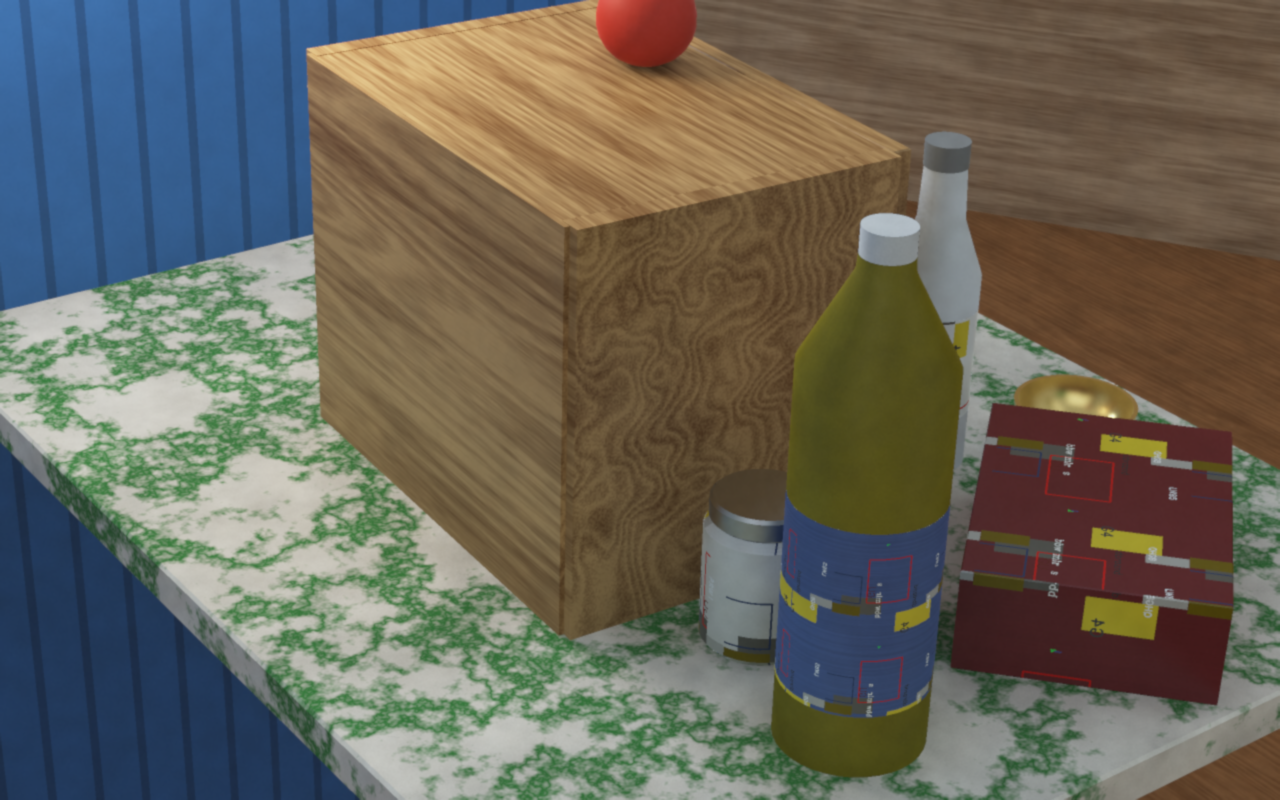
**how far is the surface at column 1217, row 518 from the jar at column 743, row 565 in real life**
Around 1.0 feet.

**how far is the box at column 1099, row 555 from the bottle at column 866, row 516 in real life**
Around 0.7 feet.

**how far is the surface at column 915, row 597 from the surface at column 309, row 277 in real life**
Around 2.5 feet.

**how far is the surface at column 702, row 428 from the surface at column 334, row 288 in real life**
Around 1.0 feet.

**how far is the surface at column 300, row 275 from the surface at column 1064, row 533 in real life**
Around 2.3 feet.

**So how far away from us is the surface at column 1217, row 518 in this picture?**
Around 4.7 feet.

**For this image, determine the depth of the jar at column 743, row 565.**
Around 4.5 feet.

